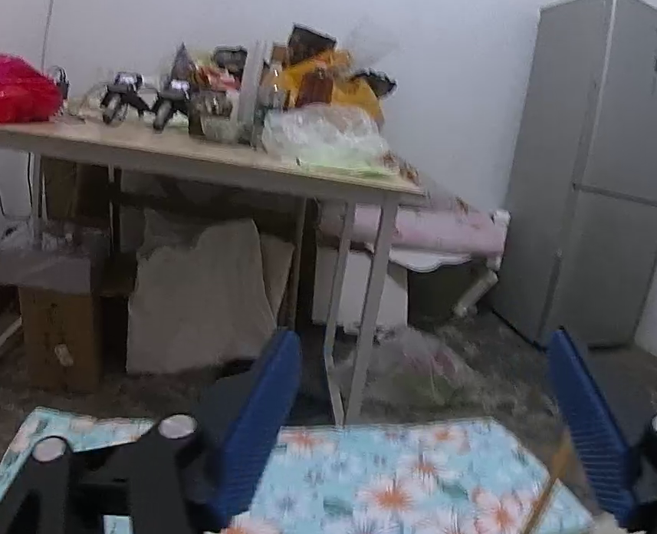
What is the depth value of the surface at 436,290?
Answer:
Roughly 2.07 m
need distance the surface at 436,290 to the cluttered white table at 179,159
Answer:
Roughly 1.46 m
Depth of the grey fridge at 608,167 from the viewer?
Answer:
Roughly 1.68 m
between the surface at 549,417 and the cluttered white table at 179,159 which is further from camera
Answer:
The surface at 549,417
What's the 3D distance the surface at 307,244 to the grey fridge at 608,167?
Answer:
Roughly 1.29 m
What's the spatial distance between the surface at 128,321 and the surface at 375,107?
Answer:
Roughly 1.18 m
